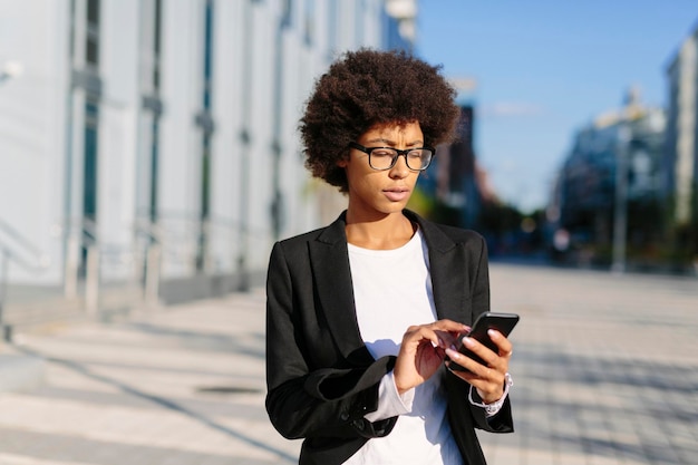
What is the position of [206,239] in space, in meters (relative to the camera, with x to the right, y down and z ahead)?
(-3.47, 0.16, 20.98)

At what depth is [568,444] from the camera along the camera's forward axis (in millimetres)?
6465

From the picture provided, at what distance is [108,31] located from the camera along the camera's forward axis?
1689 centimetres

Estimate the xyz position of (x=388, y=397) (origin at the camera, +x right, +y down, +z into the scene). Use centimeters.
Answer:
(8, 34, 178)

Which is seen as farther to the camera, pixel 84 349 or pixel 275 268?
pixel 84 349

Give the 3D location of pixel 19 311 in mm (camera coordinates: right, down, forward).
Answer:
(-4348, 1045, 11344)

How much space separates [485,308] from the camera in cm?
215

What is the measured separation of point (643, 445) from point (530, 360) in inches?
172

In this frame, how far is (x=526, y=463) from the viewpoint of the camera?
589 cm

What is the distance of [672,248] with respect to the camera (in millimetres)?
47812

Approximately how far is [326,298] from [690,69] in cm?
8105

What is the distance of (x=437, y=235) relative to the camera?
6.97 ft

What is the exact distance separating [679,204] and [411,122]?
5123 centimetres

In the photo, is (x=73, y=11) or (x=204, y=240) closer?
(x=73, y=11)

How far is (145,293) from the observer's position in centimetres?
1538

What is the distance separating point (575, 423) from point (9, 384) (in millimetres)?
4954

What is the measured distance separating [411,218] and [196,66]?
2000cm

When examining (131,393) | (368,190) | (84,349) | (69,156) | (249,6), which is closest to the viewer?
(368,190)

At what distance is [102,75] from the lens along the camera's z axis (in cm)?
1672

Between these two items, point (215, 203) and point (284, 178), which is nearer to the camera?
point (215, 203)

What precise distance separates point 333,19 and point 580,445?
3435cm

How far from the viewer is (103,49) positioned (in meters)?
16.8

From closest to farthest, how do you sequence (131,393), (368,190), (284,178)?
(368,190)
(131,393)
(284,178)
